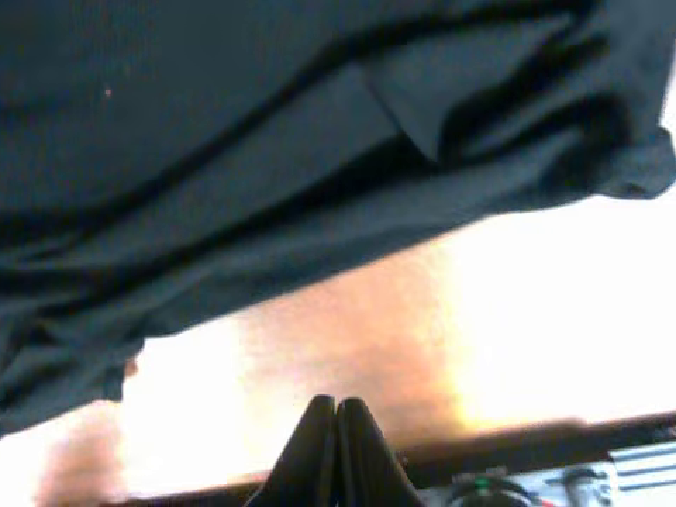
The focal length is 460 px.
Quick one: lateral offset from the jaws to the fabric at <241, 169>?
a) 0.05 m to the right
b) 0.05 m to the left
b
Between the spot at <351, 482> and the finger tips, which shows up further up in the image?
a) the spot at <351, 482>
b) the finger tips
b
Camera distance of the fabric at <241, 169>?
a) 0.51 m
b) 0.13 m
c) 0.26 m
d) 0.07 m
c
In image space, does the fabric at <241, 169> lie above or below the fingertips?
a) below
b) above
b
